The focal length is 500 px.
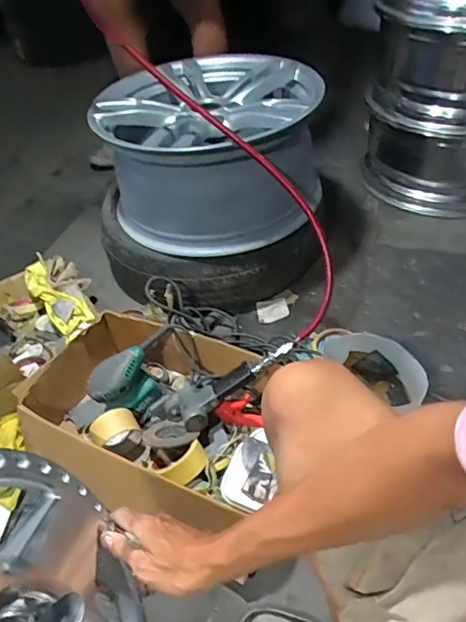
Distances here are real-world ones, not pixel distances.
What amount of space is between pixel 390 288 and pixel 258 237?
33.9cm

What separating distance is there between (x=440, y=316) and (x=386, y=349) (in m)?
0.30

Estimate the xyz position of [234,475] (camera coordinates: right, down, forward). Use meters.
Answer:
(0.002, 0.256, 0.772)

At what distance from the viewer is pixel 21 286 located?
47.80 inches

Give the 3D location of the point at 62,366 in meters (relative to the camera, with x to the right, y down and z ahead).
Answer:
(-0.321, 0.104, 0.932)

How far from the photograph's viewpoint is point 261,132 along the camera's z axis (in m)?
1.00

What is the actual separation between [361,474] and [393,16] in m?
1.23

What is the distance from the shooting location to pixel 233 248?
1058mm

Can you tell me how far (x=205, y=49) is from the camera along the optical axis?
1.38 m

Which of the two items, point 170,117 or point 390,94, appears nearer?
point 170,117

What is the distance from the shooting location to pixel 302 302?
3.821 feet

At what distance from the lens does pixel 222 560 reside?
443mm

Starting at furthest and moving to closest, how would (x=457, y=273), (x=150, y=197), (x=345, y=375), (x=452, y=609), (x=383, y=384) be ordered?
(x=457, y=273) > (x=150, y=197) > (x=383, y=384) > (x=345, y=375) > (x=452, y=609)

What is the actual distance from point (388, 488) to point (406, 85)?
3.643 ft

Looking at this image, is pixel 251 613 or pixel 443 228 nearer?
pixel 251 613

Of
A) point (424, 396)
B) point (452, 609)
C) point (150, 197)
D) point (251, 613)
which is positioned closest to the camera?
point (452, 609)

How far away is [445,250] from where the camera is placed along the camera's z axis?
47.58 inches

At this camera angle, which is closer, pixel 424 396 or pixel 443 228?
pixel 424 396

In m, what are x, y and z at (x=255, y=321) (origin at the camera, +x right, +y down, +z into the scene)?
(0.052, 0.024, 1.141)

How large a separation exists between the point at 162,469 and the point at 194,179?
0.54m

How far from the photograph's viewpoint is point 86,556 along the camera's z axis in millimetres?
473

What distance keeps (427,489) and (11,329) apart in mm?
1026

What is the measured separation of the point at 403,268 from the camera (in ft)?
3.94
